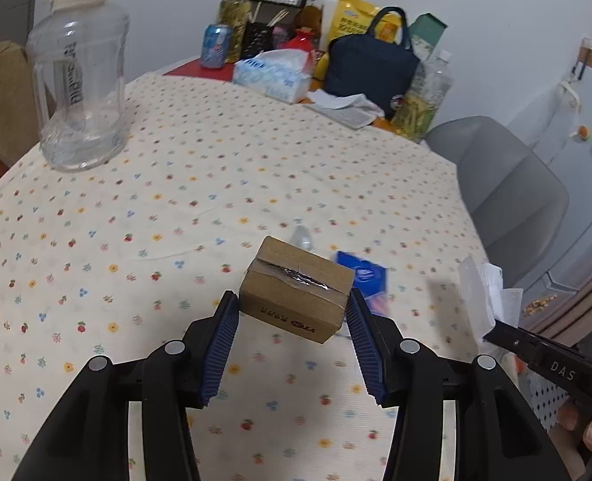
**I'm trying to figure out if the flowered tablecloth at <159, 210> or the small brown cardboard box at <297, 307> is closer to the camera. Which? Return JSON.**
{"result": "small brown cardboard box"}

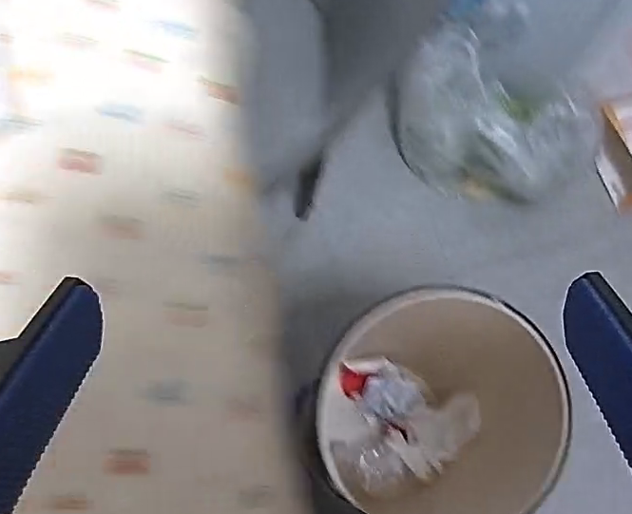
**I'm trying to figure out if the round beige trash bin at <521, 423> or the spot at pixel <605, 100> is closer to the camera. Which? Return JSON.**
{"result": "round beige trash bin at <521, 423>"}

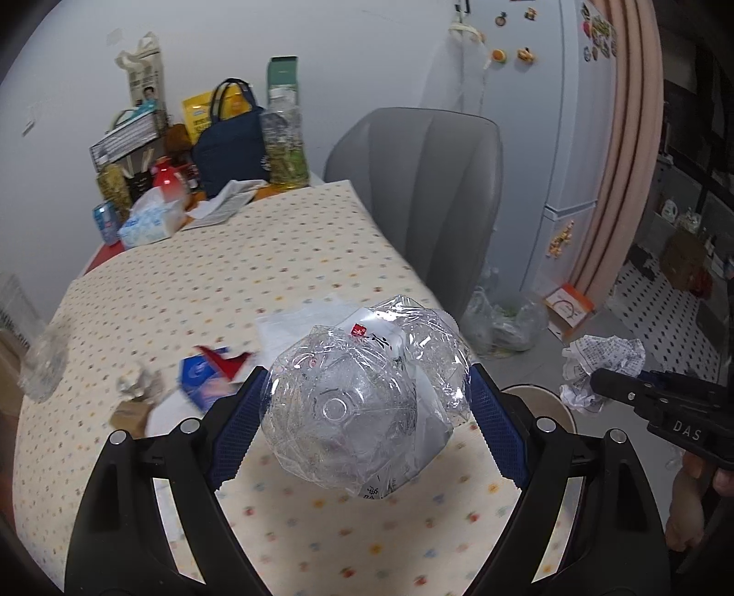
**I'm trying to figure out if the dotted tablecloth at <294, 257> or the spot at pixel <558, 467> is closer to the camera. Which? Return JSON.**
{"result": "spot at pixel <558, 467>"}

